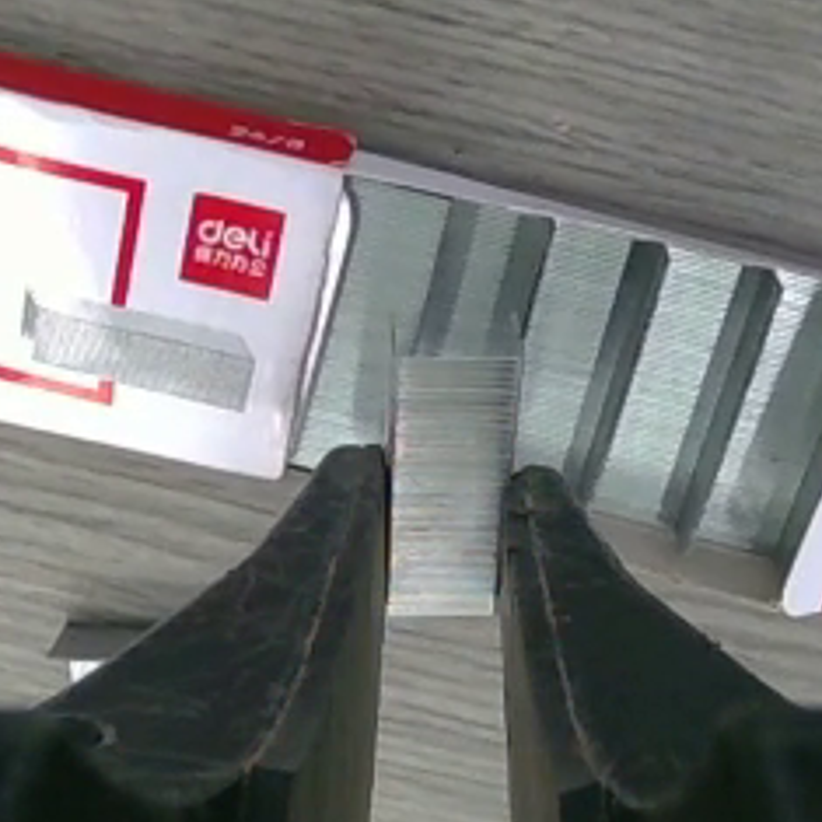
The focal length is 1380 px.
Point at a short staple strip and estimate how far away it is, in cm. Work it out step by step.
Location: (456, 491)
Opposite edges: (390, 480), (505, 480)
Apparent span = 505 - 390 = 115 px
Actual span ≈ 1.2 cm
Distance = focal length * actual span / apparent span = 1380 * 1.2 / 115 = 14.4 cm
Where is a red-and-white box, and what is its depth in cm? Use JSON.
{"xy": [26, 246], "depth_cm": 14.8}
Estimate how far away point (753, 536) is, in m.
0.167
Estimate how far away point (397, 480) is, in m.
0.142
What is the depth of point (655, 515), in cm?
16.8
